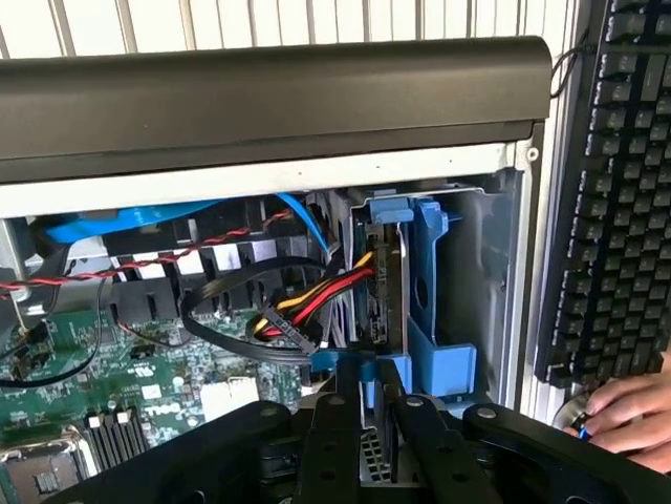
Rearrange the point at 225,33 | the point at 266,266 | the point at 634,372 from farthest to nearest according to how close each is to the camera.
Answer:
the point at 634,372, the point at 225,33, the point at 266,266

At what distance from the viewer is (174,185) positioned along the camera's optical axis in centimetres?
14.3

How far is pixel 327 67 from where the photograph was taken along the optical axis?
0.459 ft

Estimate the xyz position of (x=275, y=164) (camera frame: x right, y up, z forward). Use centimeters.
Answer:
(-2.1, 3.3, 14.6)

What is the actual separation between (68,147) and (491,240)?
0.592 feet

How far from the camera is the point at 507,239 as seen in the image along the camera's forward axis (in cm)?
18.3

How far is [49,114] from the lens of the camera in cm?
13.0

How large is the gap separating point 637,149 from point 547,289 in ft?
0.437

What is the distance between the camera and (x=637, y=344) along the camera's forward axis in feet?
1.265

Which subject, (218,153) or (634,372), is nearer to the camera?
(218,153)

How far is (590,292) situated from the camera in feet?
1.175

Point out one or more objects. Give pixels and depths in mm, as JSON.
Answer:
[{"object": "disk", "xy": [382, 299], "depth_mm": 188}, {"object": "blue drive cage", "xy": [433, 315], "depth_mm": 218}, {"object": "keyboard", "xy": [619, 189], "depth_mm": 327}]

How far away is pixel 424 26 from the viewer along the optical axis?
302 mm

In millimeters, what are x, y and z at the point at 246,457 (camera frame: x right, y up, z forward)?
(-20, -45, 91)

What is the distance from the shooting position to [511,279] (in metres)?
0.183

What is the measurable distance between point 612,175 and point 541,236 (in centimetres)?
7.4

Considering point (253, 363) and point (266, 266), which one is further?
point (253, 363)

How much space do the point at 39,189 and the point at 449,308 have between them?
21.1cm
